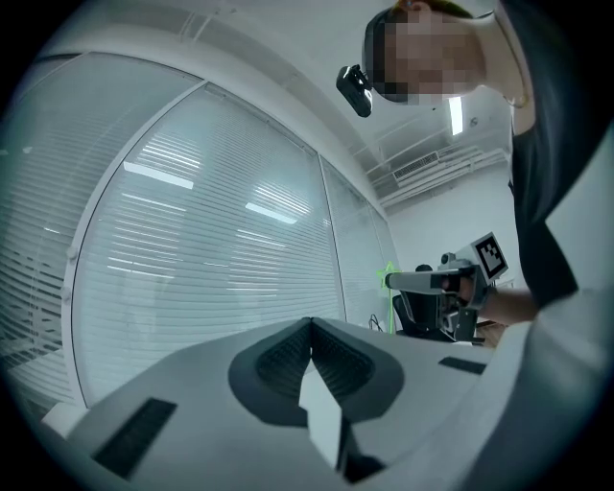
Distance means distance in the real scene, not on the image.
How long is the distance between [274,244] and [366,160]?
9.372 feet

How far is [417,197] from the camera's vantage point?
2464 millimetres

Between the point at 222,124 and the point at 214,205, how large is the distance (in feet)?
1.750

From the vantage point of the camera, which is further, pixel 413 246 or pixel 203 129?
pixel 413 246

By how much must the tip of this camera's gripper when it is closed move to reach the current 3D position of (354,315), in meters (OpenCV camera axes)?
(0.293, 0.410, 0.756)

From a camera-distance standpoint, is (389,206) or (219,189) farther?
(389,206)

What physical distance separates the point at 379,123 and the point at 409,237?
6.873 feet

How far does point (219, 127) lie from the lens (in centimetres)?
56.1

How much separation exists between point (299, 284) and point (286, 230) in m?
0.263

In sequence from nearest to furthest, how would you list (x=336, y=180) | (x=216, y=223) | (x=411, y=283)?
(x=411, y=283) < (x=216, y=223) < (x=336, y=180)

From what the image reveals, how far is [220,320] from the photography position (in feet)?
1.248

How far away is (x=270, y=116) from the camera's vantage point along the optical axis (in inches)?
35.60

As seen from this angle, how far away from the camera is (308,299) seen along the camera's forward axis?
0.656m

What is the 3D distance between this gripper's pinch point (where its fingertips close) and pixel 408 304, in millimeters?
176

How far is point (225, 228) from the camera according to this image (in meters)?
0.486

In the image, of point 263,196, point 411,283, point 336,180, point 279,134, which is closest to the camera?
point 411,283

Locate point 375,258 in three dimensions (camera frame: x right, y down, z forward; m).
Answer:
(0.732, 0.145, 1.488)

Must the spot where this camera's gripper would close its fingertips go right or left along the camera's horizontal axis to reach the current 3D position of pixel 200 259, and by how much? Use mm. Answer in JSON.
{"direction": "left", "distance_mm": 350}

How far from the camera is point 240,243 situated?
512 mm

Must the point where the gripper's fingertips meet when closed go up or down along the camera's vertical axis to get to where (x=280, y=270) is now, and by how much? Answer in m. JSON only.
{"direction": "down", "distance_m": 0.056}

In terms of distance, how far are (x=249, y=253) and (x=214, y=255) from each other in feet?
0.431

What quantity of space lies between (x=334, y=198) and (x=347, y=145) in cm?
182.0

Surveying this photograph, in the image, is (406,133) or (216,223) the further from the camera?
(406,133)

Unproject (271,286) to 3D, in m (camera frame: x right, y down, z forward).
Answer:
(-0.143, 0.163, 0.550)

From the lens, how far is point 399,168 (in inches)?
93.32

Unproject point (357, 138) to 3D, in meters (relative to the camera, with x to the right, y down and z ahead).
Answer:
(0.849, -1.852, 2.104)

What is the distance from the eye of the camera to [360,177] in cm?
220.2
